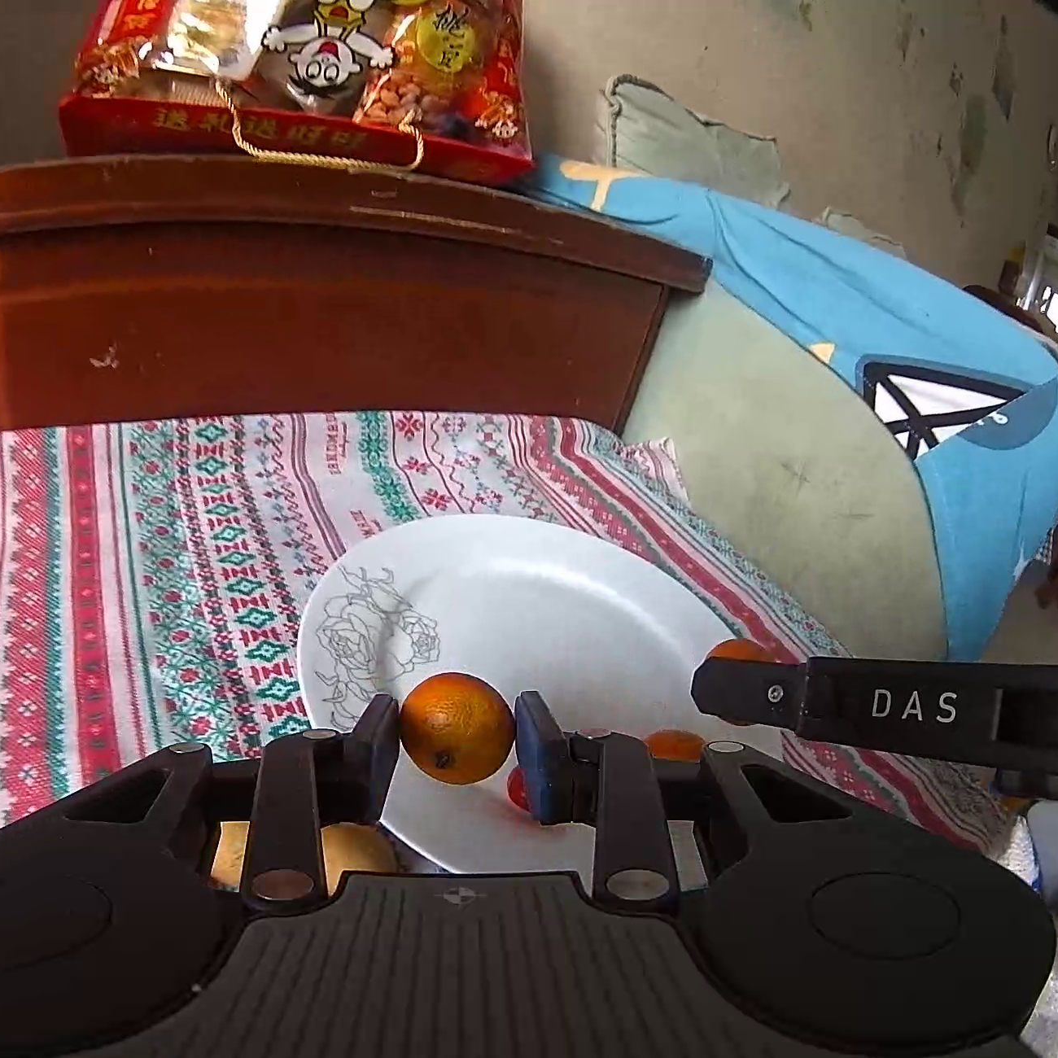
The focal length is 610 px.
**Question:** How wide must the gripper open to fit around the yellowish fruit at x=458, y=729, in millimeters?
**Answer:** Roughly 29 mm.

**Question:** Estimate the camera's range to the blue cover at x=869, y=313. Report lengths in millimeters.
**Answer:** About 293 mm from the camera.

**Question:** Which is more close to camera, the yellowish fruit at x=458, y=729 or the white plate?
**Answer:** That would be the yellowish fruit.

